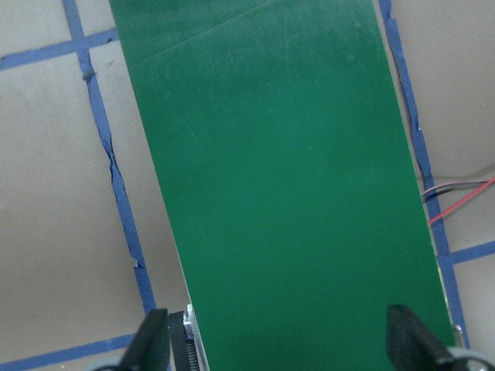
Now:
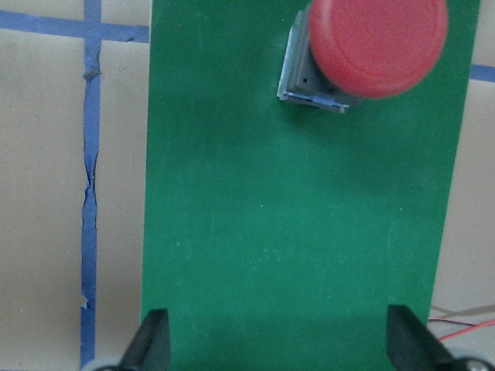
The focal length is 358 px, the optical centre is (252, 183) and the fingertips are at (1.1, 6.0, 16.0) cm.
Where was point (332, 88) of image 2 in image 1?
out of view
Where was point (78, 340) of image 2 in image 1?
[139, 299]
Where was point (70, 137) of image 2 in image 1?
[87, 129]
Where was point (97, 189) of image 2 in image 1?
[118, 164]
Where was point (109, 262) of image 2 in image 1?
[146, 222]
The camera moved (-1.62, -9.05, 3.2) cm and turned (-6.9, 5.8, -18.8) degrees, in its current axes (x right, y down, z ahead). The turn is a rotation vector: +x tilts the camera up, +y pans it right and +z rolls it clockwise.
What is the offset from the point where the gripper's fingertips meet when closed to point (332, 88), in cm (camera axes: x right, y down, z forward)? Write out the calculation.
Same point in image 1: out of view, so can't triangulate
Depth ≈ 14.0 cm
Right of the camera = (x - centre x) * depth / focal length = (332 - 252) * 14.0 / 358 = 3.1 cm
Down from the camera = (y - centre y) * depth / focal length = (88 - 183) * 14.0 / 358 = -3.7 cm
From the fingertips = (right, down, depth) - fingertips = (3.1, -3.7, 14.0) - (1.1, 6.0, 16.0) = (2.0, -9.7, -2.0) cm
Would the fingertips close on that exact spot? no
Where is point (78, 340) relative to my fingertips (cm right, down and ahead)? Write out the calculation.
Same point in image 1: (139, 299)
Lens distortion: small
Without the rotation = (139, 299) rotated by (6.9, -5.8, 18.8) degrees = (76, 209)
Shift in y = 209 - 340 = -131 px
Pixels from centre = 209 - 183 = 26 px
Depth = (focal length * move down - pixels from centre * move ahead) / shift = (358 * (-9.05) - 26 * 3.2) / (-131) = (-3239.9 - 83.2) / (-131) = -3323.1 / (-131) = 25.4 cm
Right of the camera = (x - centre x) * depth / focal length = (78 - 252) * 25.4 / 358 = -12.3 cm
Down from the camera = (y - centre y) * depth / focal length = (340 - 183) * 25.4 / 358 = 11.1 cm
From the fingertips = (right, down, depth) - fingertips = (-12.3, 11.1, 25.4) - (1.1, 6.0, 16.0) = (-13.4, 5.1, 9.4) cm
Would the fingertips close on that exact spot? no
